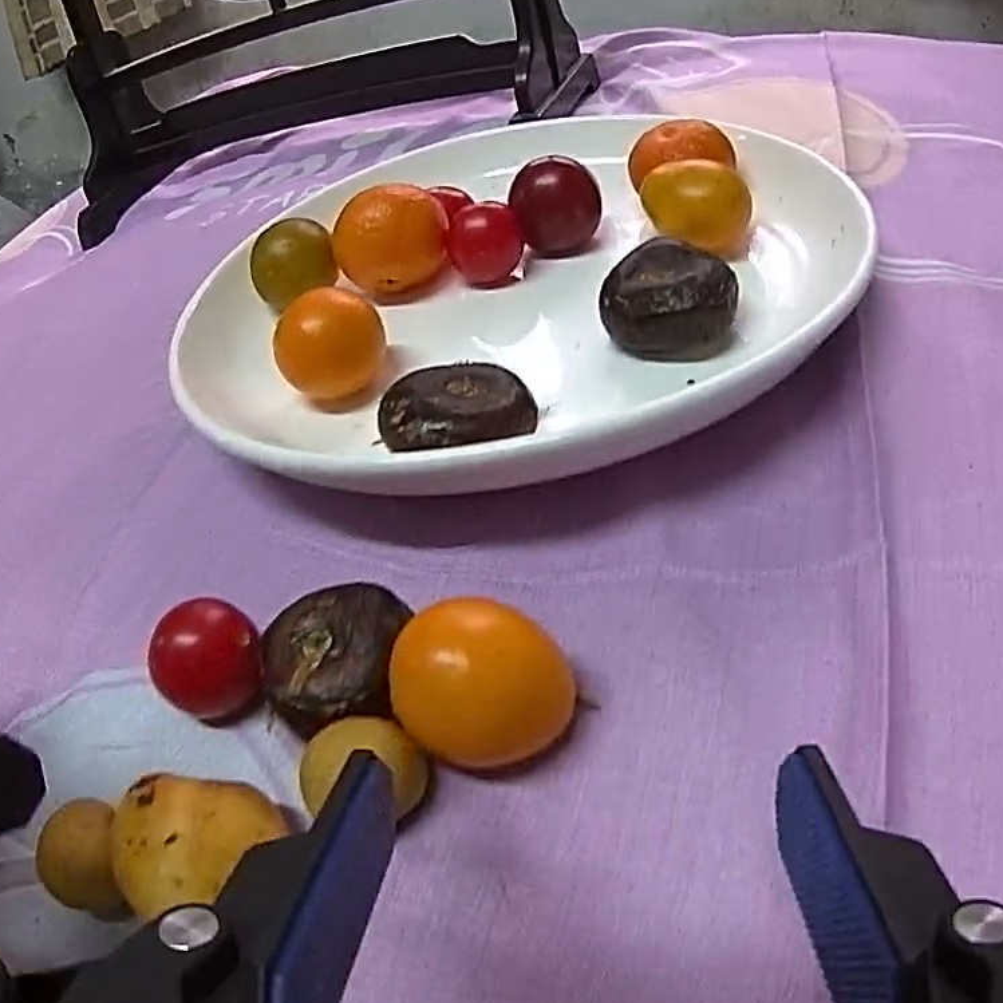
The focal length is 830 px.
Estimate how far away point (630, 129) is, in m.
0.34
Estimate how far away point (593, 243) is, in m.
0.32
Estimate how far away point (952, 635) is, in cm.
17.3
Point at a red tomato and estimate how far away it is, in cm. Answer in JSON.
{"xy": [202, 652], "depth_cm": 18.0}
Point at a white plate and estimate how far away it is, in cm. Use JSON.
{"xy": [589, 434], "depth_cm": 18.9}
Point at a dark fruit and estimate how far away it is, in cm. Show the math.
Pixel: (671, 296)
Edge pixels: (602, 285), (734, 316)
Span in the image = sqrt((734 - 602)^2 + (316 - 285)^2) = 136 px
Physical span: about 4.2 cm
Depth = focal length * physical span / span in the image = 830 * 4.2 / 136 = 25.6 cm
